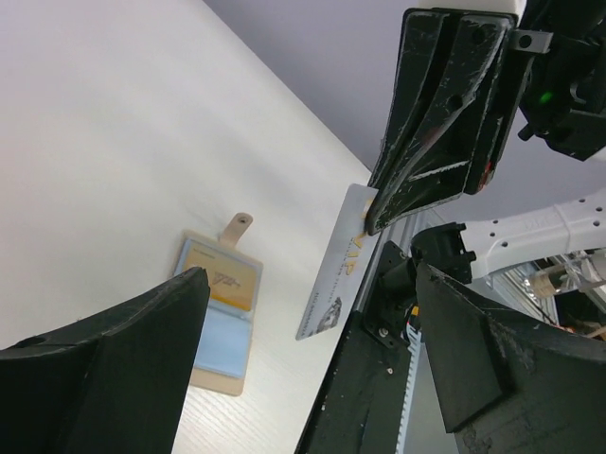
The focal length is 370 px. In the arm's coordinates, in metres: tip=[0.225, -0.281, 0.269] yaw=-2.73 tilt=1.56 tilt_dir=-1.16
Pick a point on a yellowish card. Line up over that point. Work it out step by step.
Yellowish card: at (232, 281)
Where the gripper would land: (141, 404)
Error right in the image ≈ 0.059 m
Error up in the image ≈ 0.139 m
Image right, in the arm's axes = (cos(yaw), sin(yaw)) = (cos(-2.73), sin(-2.73)) = (-0.916, -0.400)
Image up, in the arm's axes = (-sin(yaw), cos(yaw)) = (0.400, -0.916)
Move = error right × image right + error up × image up = 0.059 × (-0.916, -0.400) + 0.139 × (0.400, -0.916) = (0.002, -0.151) m
Target = tip + move = (0.225, -0.281) + (0.002, -0.151) = (0.227, -0.432) m
Length of the move = √(0.002² + (-0.151)²) = 0.151 m
Lined up to begin with (within 0.02 m)? 0.151 ≥ 0.02, so no
